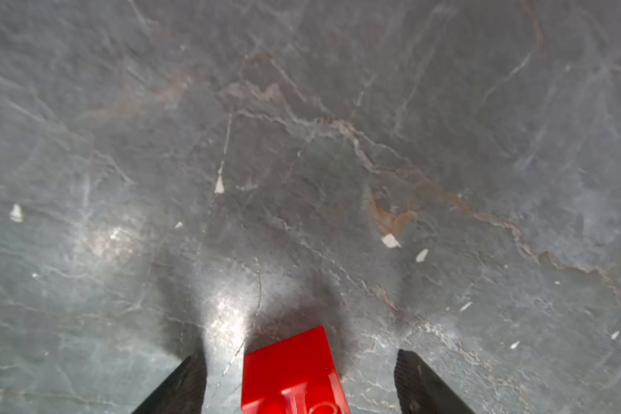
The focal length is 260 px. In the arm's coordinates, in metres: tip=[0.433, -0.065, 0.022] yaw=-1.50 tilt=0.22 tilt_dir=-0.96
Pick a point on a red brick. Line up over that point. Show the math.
Red brick: at (291, 388)
Going straight down, the gripper lands at: (301, 371)
Error right in the image ~ -0.005 m
Error up in the image ~ 0.007 m (as if seen from straight overhead; perspective puts the point's pixel below the landing spot)
Image right, in the arm's axes = (cos(yaw), sin(yaw)) = (cos(-1.50), sin(-1.50)) = (0.071, -0.997)
Image up, in the arm's axes = (-sin(yaw), cos(yaw)) = (0.997, 0.071)
Move = error right * image right + error up * image up = -0.005 * (0.071, -0.997) + 0.007 * (0.997, 0.071) = (0.007, 0.005) m
Goal = tip + move = (0.433, -0.065) + (0.007, 0.005) = (0.440, -0.060) m
Length of the move = sqrt(0.007**2 + 0.005**2) = 0.009 m
Lined up already (within 0.02 m)? 0.009 < 0.02, so yes
